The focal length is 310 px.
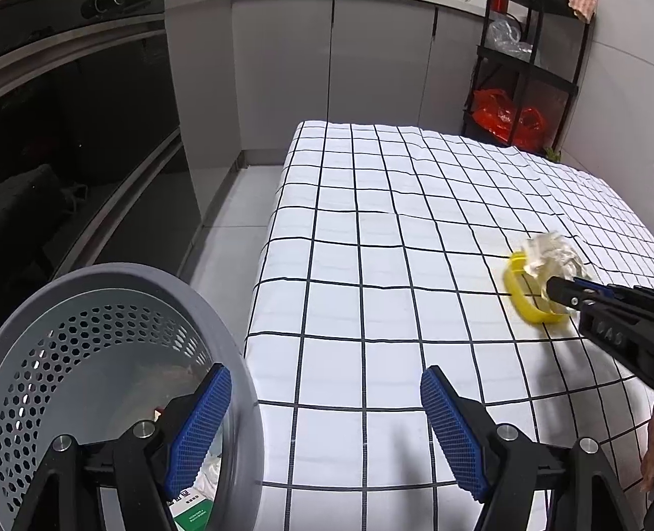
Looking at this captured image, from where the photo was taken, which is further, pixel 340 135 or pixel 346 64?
pixel 346 64

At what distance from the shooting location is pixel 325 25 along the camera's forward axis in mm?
848

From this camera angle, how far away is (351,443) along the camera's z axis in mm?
148

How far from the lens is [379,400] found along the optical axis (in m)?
0.167

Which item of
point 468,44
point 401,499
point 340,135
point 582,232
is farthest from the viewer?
point 468,44

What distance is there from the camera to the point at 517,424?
5.96 inches

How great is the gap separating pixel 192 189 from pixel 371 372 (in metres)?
0.759

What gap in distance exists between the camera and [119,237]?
45.5 cm

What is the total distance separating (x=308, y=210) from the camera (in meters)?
0.294

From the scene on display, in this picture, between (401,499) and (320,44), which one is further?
(320,44)

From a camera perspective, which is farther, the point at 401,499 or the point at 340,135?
the point at 340,135

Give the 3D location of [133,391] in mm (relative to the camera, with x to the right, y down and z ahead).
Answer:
(-221, 139, 279)

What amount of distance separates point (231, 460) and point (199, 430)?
0.055 m

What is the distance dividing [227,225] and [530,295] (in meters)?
0.919

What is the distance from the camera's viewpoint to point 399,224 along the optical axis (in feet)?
0.948

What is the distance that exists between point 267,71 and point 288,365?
3.720ft

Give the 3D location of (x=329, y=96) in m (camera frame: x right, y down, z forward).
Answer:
(0.007, -0.641, 1.048)

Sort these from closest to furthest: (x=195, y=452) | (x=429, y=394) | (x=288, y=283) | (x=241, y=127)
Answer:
(x=195, y=452) → (x=429, y=394) → (x=288, y=283) → (x=241, y=127)

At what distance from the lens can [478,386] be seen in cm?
17.3

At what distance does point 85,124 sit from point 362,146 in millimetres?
417

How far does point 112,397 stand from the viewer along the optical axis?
0.264 meters

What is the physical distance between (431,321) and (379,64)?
107.6 cm

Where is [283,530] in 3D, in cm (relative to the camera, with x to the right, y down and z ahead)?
(-2.2, 13.0, 11.0)
